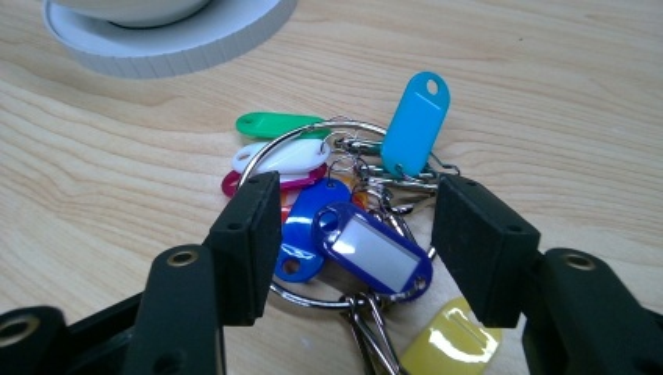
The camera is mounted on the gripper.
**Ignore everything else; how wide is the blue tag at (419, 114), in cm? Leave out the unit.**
1.9

